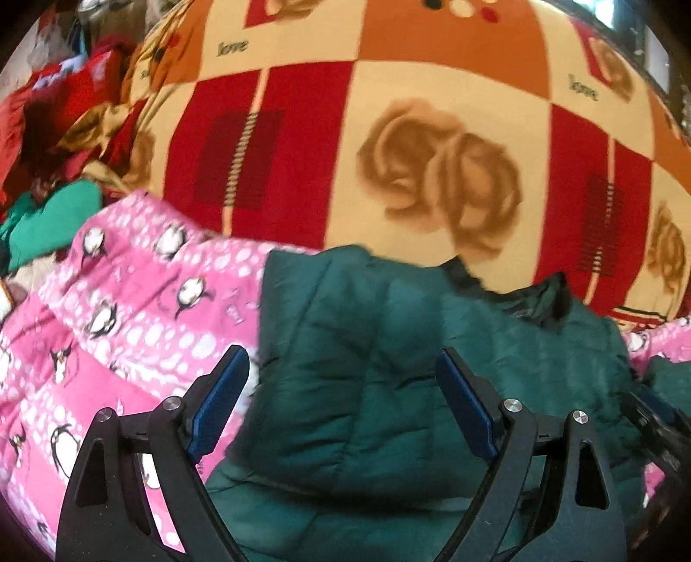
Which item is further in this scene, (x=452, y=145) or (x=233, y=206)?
(x=233, y=206)

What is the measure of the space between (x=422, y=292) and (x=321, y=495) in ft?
0.534

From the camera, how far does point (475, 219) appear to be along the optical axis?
266mm

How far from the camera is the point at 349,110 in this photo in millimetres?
264

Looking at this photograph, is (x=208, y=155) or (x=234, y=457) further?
(x=208, y=155)

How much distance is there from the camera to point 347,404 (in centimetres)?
13.4

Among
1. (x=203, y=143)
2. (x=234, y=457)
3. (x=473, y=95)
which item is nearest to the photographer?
(x=234, y=457)

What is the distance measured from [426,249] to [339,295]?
0.471ft

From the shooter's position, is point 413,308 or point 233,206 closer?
point 413,308

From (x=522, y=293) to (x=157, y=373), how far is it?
37.8 centimetres

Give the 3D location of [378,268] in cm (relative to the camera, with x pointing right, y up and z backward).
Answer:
(3.3, 1.4, -24.4)

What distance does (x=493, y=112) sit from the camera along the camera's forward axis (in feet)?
0.738

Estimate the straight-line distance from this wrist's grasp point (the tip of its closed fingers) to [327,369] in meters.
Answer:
0.022

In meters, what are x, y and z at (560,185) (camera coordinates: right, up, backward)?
(0.271, 0.122, -0.231)

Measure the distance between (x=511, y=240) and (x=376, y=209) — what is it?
0.165 m

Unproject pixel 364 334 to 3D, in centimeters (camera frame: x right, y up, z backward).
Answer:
(1.4, -3.3, -16.8)

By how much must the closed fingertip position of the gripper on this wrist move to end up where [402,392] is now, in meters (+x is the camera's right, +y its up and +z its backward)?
(0.035, -0.029, -0.012)

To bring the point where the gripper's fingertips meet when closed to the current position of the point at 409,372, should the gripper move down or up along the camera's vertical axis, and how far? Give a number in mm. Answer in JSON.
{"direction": "down", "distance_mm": 20}

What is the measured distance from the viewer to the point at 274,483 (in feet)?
0.366

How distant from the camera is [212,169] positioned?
30.5 cm

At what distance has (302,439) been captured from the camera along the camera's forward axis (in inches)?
4.66

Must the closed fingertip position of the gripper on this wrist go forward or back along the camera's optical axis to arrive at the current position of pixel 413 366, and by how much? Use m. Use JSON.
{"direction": "forward", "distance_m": 0.026}

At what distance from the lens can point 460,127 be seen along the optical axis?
0.790ft

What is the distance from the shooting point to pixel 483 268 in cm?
27.6

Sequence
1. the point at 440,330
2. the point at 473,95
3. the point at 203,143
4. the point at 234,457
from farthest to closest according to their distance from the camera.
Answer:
the point at 203,143 → the point at 473,95 → the point at 440,330 → the point at 234,457

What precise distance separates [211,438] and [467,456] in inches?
5.13

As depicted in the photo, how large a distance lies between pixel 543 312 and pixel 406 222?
0.186 meters
